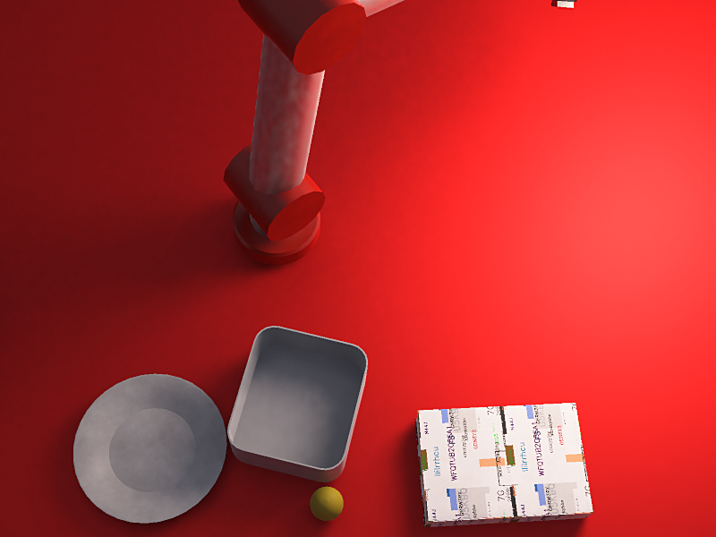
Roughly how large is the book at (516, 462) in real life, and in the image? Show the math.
Actual span ≈ 21.6 cm
Edges: (419, 468), (584, 459)
Span in the image = √((584 − 419)² + (468 − 459)²) = 165 px
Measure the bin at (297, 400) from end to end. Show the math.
Actual span ≈ 18.4 cm
Edges: (280, 471), (314, 334)
Span in the image = √((314 − 280)² + (471 − 334)²) = 141 px
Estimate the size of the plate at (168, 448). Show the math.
Actual span ≈ 19.7 cm
Edges: (73, 448), (225, 448)
Span in the image = 225 − 73 = 152 px
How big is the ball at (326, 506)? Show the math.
Actual span ≈ 4.1 cm
Edges: (326, 487), (326, 520)
Span in the image = 520 − 487 = 33 px
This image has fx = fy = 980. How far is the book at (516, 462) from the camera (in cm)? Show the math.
Distance from the camera = focal length × actual span / span in the image = 980 × 21.6 / 165 = 128.3 cm
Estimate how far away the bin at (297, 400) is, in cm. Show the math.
Distance from the camera = focal length × actual span / span in the image = 980 × 18.4 / 141 = 127.9 cm
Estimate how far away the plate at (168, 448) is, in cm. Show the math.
Distance from the camera = focal length × actual span / span in the image = 980 × 19.7 / 152 = 127.0 cm
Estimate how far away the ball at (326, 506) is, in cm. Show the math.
Distance from the camera = focal length × actual span / span in the image = 980 × 4.1 / 33 = 121.8 cm
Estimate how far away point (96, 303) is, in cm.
138.6
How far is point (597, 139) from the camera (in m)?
1.536
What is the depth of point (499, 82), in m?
1.575
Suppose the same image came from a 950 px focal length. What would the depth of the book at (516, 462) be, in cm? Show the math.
Distance from the camera = focal length × actual span / span in the image = 950 × 21.6 / 165 = 124.4 cm
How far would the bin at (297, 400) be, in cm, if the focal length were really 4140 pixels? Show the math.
Distance from the camera = focal length × actual span / span in the image = 4140 × 18.4 / 141 = 540.3 cm
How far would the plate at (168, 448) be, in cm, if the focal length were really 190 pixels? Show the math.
Distance from the camera = focal length × actual span / span in the image = 190 × 19.7 / 152 = 24.6 cm
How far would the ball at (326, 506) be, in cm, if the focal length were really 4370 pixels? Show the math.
Distance from the camera = focal length × actual span / span in the image = 4370 × 4.1 / 33 = 542.9 cm
